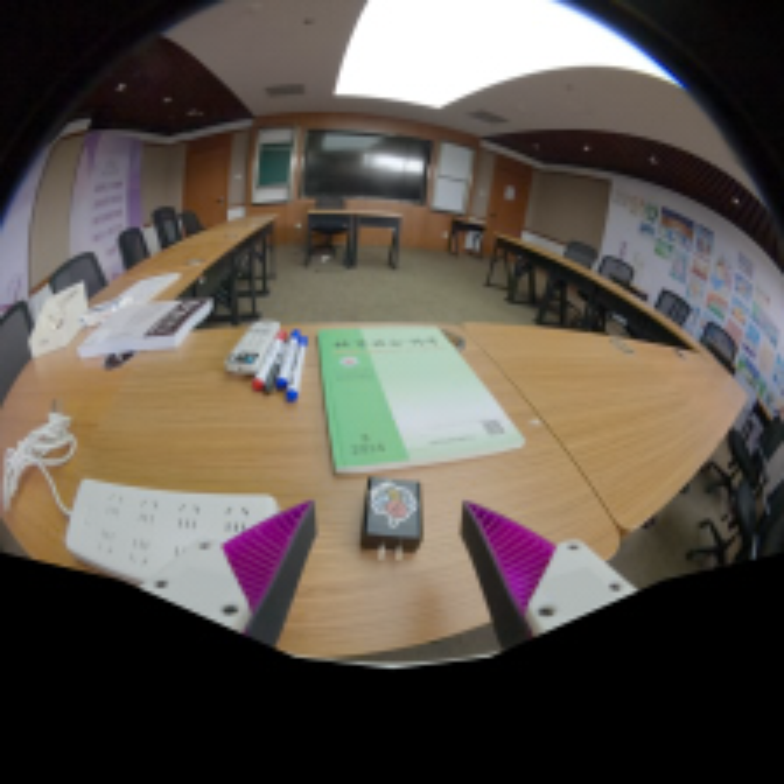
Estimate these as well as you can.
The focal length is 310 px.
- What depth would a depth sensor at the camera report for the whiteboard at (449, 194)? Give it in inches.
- 194 inches
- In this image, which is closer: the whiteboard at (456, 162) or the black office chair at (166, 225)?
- The black office chair
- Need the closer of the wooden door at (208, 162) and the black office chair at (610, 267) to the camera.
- The black office chair
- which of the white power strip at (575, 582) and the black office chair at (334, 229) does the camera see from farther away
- The black office chair
